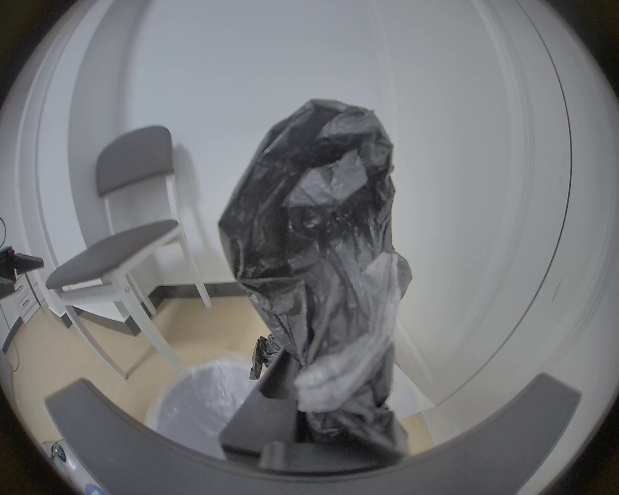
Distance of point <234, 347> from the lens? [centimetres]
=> Somewhere near 51.2 centimetres.
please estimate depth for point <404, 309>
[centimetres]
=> I'd estimate 37.9 centimetres.
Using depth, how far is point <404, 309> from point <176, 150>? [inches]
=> roughly 36.8 inches
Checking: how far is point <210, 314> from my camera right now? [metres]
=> About 0.655 metres from the camera.
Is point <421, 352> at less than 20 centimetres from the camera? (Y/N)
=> N.
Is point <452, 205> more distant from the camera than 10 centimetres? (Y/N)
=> Y.
